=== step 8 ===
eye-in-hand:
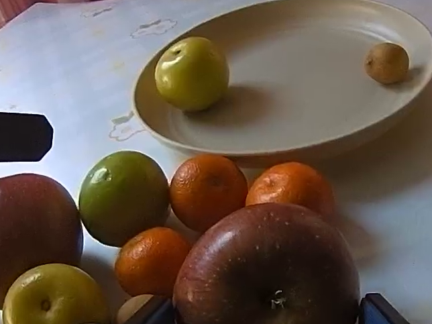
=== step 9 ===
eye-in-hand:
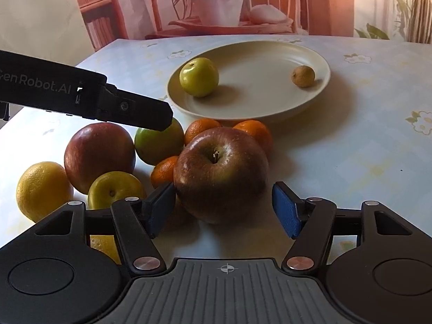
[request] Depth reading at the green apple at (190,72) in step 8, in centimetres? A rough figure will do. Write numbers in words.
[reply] Thirty centimetres
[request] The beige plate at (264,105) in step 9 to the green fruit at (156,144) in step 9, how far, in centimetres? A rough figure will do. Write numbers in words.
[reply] Thirteen centimetres
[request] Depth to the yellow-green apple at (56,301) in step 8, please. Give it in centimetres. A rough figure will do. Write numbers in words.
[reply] Eighteen centimetres
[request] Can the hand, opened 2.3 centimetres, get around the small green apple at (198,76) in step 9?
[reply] No
